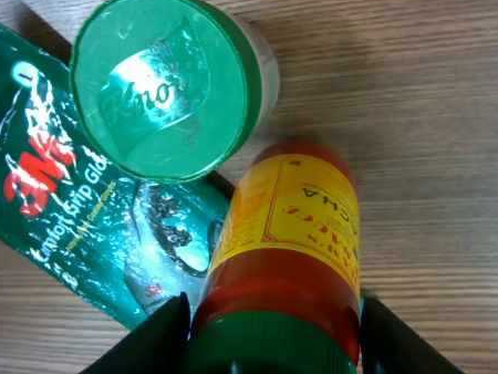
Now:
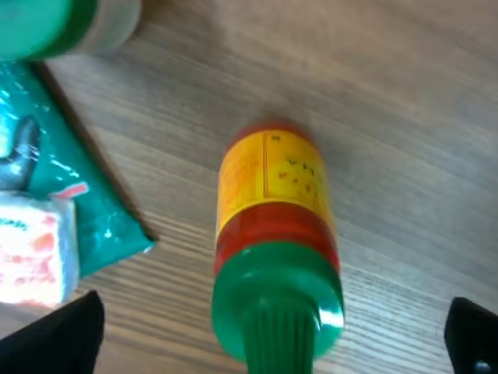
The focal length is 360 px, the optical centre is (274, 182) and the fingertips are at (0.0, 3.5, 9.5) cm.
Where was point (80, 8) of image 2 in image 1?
[252, 99]
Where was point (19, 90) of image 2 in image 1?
[196, 202]
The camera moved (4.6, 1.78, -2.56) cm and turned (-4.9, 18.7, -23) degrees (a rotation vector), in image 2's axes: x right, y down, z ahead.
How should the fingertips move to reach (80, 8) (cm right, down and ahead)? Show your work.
Match in image 1: (252, 99)
Lens distortion: small
Corrected for the turn = (252, 99) rotated by (4.9, -18.7, 23) degrees = (174, 33)
Shift in x = 174 - 80 = 94 px
Pixels from centre = 174 - 274 = -100 px
Depth = (focal length * move right - pixels from centre * move ahead) / shift = (360 * 4.6 - (-100) * (-2.56)) / 94 = (1656 - 256) / 94 = 1400 / 94 = 14.9 cm
Right of the camera = (x - centre x) * depth / focal length = (80 - 274) * 14.9 / 360 = -8.0 cm
Down from the camera = (y - centre y) * depth / focal length = (8 - 182) * 14.9 / 360 = -7.2 cm
Offset = (right, down, depth) - fingertips = (-8.0, -7.2, 14.9) - (0.0, 3.5, 9.5) = (-8.0, -10.7, 5.4) cm
Between the fingers? no
